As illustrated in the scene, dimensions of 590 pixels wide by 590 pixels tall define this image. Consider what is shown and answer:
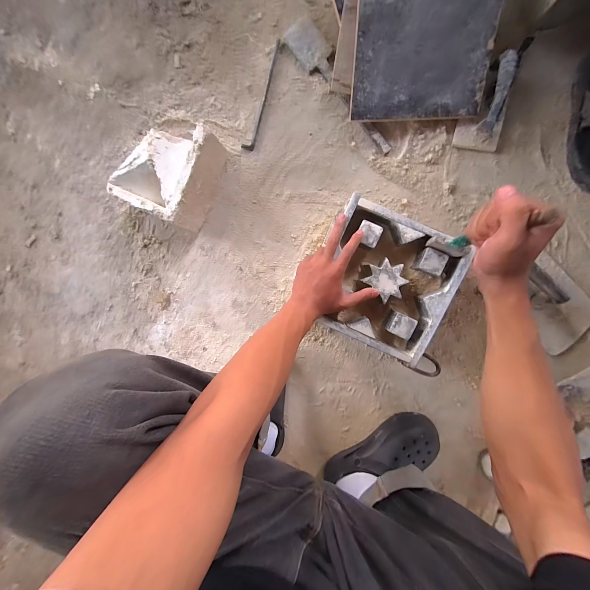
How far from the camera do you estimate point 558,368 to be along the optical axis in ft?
1.807

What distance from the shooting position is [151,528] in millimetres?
140

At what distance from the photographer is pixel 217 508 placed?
6.44 inches

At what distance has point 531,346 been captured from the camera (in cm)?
27.0

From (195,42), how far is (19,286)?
75.1 centimetres

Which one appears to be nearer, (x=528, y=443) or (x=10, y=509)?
(x=10, y=509)

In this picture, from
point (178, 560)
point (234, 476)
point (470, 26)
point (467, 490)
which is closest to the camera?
point (178, 560)

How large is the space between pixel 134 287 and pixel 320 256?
19.26 inches

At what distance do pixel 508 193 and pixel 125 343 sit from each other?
78.1 cm

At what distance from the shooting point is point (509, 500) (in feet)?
0.928

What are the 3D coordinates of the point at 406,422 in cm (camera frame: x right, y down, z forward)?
(24.3, 27.8, 54.5)

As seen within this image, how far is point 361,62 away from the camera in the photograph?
1.556ft

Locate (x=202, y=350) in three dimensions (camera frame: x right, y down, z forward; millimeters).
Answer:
(-224, 134, 605)

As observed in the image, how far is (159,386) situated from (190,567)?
12.3 cm

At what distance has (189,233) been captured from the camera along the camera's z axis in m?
0.600

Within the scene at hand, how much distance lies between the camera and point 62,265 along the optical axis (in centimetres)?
64.1

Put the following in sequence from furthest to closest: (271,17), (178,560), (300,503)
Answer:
(271,17), (300,503), (178,560)

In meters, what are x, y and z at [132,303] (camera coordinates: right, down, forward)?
(-0.409, 0.021, 0.627)

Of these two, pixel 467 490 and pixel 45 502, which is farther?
pixel 467 490

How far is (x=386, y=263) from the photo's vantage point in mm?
435

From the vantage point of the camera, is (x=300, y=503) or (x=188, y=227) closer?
(x=300, y=503)

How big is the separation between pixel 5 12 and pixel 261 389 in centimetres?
113.6

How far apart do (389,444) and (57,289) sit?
894 mm
